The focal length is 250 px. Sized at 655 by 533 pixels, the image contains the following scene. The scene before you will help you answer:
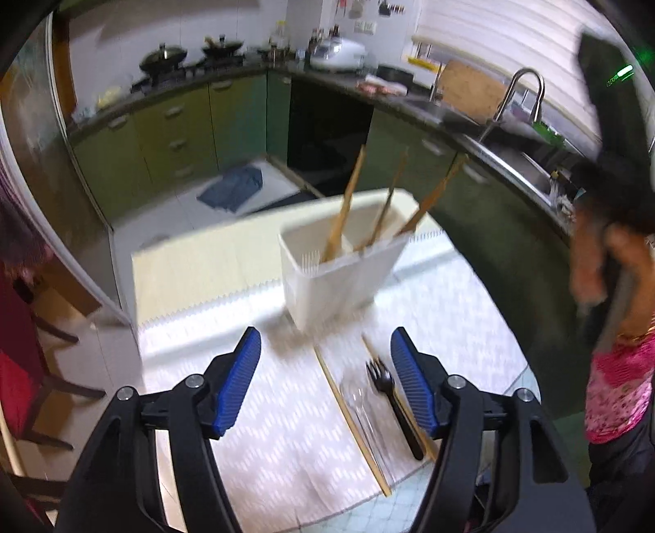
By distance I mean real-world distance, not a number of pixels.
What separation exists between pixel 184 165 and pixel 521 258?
72.67 inches

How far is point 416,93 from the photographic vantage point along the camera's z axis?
1.042m

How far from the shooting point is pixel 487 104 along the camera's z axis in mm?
858

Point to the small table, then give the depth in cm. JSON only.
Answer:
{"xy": [197, 266], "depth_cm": 38.7}

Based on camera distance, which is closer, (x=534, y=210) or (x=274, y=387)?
(x=274, y=387)

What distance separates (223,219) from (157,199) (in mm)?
542

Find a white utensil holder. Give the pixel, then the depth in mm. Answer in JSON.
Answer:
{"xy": [340, 270], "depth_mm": 236}

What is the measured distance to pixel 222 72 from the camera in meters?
1.029

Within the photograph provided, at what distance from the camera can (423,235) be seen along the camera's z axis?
0.490 meters

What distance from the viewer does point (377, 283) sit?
13.10 inches

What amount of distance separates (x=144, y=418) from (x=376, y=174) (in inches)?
45.71

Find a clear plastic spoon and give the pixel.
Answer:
(360, 410)

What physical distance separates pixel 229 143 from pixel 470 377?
1.763 m

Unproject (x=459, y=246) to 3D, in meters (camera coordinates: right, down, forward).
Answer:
(0.540, -0.094, 0.909)

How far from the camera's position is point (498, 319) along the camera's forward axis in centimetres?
39.1

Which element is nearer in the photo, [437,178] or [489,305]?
[489,305]

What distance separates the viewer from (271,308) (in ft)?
1.186

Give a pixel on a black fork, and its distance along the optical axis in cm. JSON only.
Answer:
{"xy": [389, 393], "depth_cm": 30.2}

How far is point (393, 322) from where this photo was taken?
14.57 inches

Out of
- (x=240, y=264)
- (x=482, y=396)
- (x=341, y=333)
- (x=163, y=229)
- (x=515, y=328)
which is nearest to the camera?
(x=482, y=396)

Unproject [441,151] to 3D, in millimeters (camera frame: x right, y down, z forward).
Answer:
(417, -424, 766)
